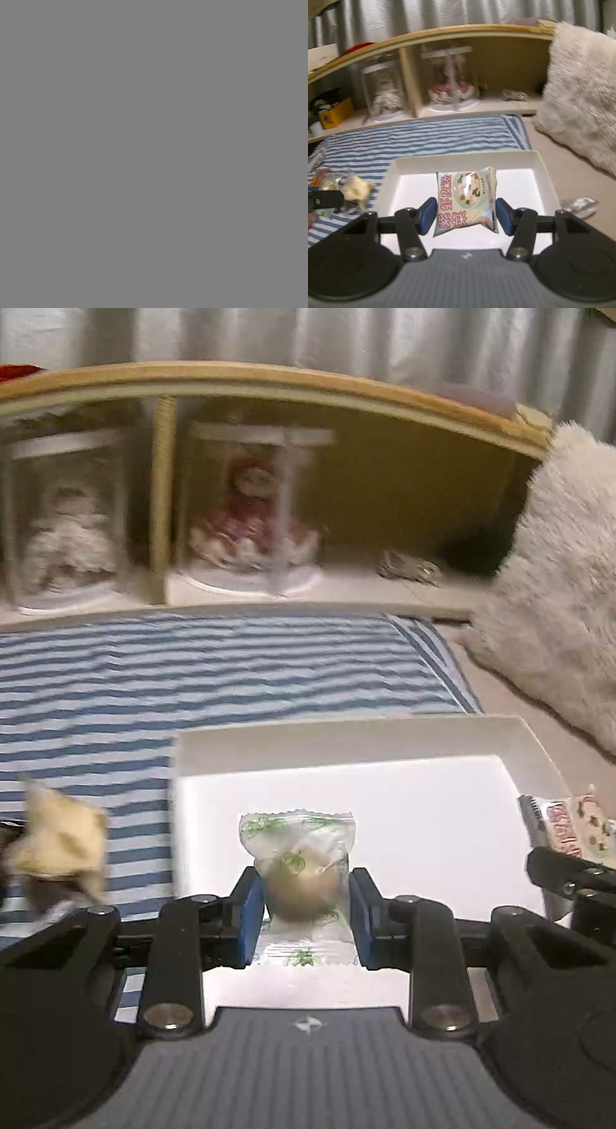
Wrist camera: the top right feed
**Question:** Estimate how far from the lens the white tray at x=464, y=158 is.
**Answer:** Roughly 37.3 centimetres

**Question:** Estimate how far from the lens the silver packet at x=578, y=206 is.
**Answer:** Roughly 28.7 centimetres

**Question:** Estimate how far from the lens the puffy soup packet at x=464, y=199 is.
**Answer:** Roughly 12.9 centimetres

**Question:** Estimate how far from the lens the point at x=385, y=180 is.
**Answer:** Roughly 33.6 centimetres

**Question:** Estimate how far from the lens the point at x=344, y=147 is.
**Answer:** Roughly 50.6 centimetres

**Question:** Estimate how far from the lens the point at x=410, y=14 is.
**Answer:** Roughly 59.3 centimetres

